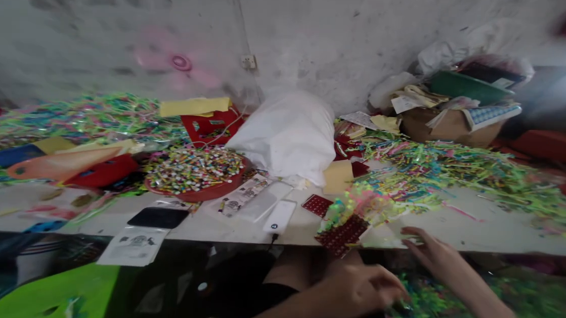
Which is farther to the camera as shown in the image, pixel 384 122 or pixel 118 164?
pixel 384 122

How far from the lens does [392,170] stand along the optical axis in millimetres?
754

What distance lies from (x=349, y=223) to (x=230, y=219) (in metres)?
0.409

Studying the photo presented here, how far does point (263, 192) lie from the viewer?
0.680 meters

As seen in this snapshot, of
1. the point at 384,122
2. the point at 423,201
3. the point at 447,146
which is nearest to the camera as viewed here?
the point at 423,201

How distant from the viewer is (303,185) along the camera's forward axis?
0.687m

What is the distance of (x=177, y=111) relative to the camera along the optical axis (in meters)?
0.835

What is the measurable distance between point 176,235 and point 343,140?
952mm

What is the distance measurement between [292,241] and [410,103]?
1.027 m

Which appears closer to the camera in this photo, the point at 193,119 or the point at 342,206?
the point at 342,206

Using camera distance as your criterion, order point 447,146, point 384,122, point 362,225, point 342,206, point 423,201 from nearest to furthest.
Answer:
1. point 342,206
2. point 362,225
3. point 423,201
4. point 447,146
5. point 384,122

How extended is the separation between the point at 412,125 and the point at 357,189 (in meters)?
0.820

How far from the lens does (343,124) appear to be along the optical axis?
117.3 cm

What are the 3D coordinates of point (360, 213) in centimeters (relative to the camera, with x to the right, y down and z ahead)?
(25.2, 23.6, 47.1)

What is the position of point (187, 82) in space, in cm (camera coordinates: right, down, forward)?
(-66.4, -72.1, 132.2)

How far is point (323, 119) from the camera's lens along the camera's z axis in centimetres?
79.5

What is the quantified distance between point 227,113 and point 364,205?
878mm

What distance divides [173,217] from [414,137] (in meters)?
1.312

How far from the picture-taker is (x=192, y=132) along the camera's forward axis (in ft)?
3.227

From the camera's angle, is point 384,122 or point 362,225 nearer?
point 362,225

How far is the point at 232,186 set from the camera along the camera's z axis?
2.137ft

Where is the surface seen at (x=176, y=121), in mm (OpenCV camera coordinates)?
(-820, -387, 1440)

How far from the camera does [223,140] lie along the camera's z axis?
3.514ft
